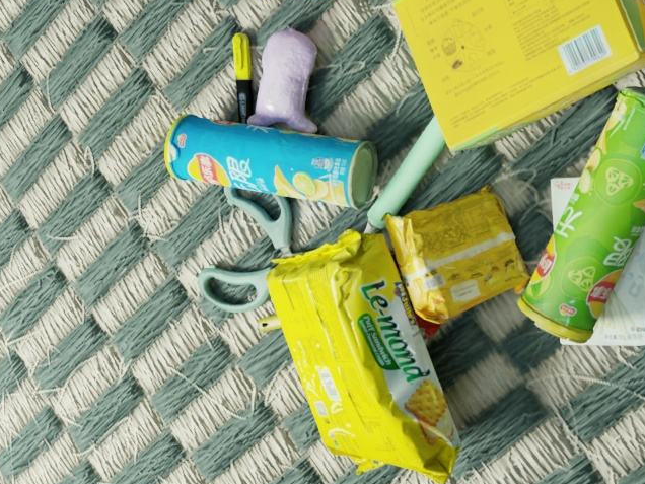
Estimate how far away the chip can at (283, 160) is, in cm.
95.3
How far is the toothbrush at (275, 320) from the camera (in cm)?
97.1
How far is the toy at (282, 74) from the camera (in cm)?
96.7
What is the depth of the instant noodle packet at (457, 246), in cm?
86.3
